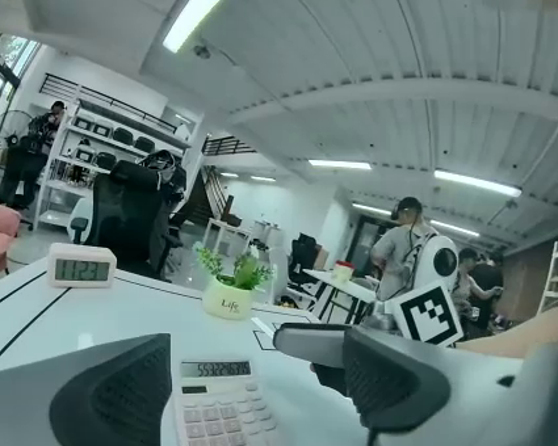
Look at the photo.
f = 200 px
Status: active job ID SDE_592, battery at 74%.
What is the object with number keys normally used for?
Doing arithmetic
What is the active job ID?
The active job ID is SDE_592.
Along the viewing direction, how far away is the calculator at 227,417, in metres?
0.17
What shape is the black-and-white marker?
Square
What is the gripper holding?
Nothing
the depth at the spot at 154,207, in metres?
1.33
